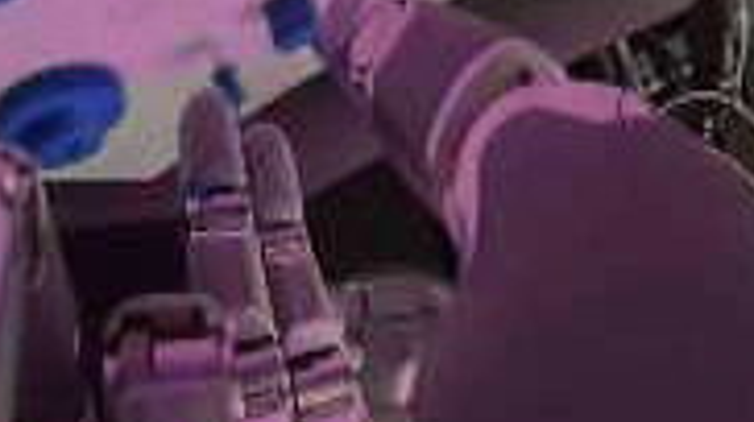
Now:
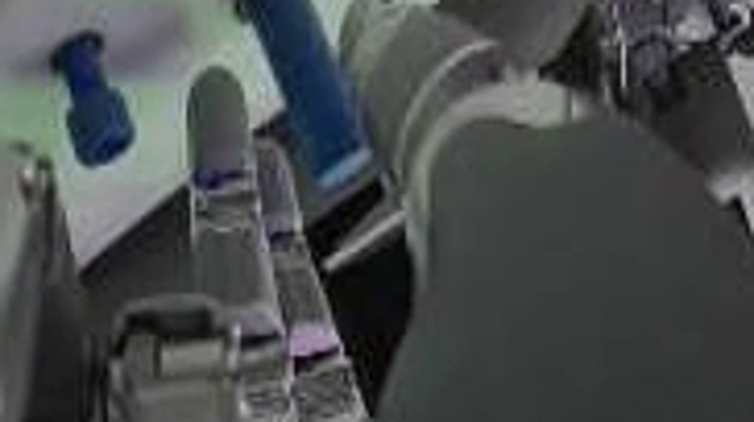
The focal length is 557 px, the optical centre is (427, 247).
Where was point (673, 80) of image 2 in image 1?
out of view
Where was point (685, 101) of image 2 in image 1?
out of view
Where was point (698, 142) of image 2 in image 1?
out of view
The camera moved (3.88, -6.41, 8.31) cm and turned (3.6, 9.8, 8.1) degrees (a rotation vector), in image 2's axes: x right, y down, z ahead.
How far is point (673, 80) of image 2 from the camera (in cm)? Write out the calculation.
Same point in image 1: out of view, so can't triangulate
Depth ≈ 144.1 cm
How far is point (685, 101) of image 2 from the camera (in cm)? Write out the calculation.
Same point in image 1: out of view, so can't triangulate
Depth ≈ 144.6 cm
